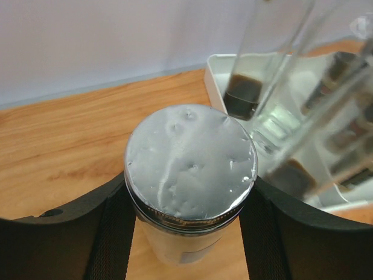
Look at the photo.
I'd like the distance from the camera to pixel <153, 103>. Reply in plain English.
Estimated at 14.7 in.
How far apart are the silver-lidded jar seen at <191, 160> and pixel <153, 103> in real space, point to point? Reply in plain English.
I'd say 11.4 in.
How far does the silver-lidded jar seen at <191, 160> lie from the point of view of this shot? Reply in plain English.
About 3.8 in.
